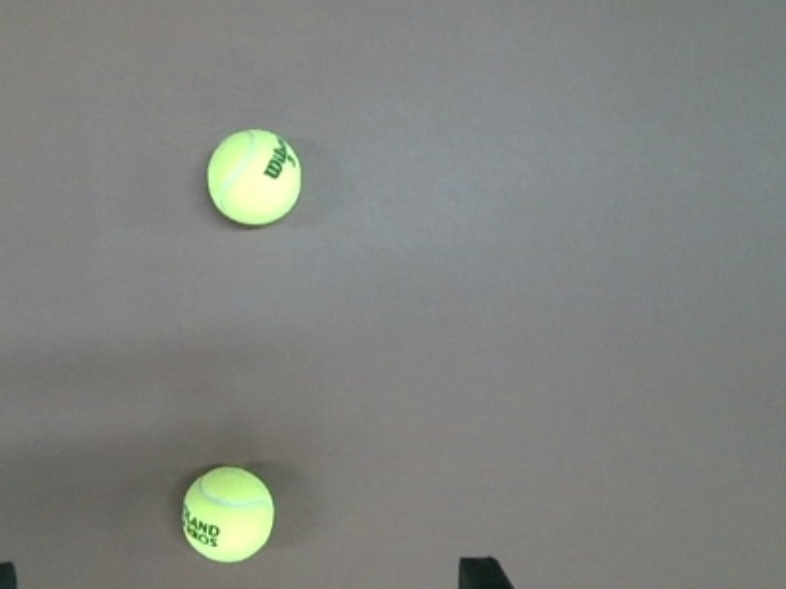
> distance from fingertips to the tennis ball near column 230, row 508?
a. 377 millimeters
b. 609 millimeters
a. 377 millimeters
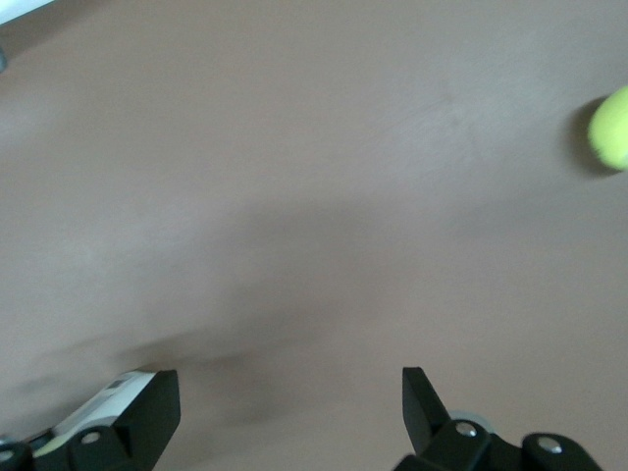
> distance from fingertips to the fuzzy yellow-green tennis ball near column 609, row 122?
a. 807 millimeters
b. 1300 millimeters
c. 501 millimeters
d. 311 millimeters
d. 311 millimeters
